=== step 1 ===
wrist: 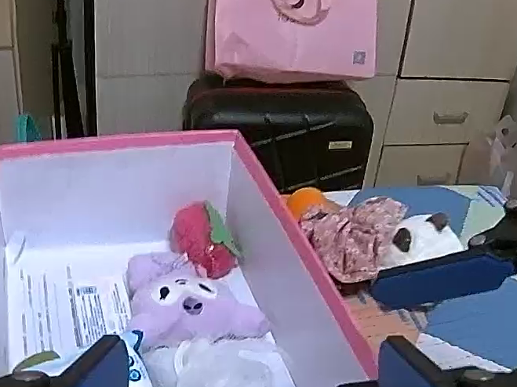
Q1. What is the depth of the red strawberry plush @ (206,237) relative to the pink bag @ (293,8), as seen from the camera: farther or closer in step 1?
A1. Closer.

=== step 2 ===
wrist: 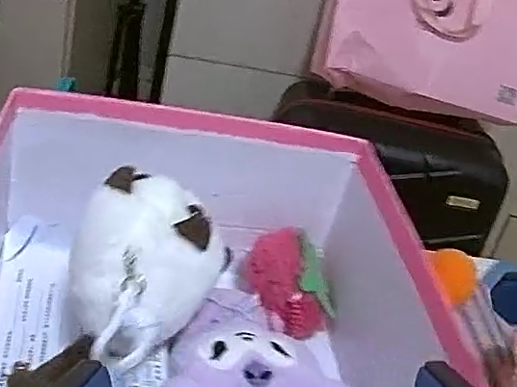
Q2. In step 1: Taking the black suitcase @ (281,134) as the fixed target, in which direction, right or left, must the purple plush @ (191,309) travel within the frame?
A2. Right.

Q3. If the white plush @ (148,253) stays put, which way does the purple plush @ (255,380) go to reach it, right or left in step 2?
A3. Left.

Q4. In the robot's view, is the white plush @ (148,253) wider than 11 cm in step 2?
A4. No.

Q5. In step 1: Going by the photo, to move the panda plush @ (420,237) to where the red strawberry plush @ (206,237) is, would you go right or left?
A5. Left.

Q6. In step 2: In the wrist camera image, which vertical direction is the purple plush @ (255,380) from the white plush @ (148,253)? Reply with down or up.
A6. Down.

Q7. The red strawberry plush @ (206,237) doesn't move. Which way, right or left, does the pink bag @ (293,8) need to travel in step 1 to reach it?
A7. Left.

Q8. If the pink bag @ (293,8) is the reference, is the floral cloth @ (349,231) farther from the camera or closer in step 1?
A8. Closer.

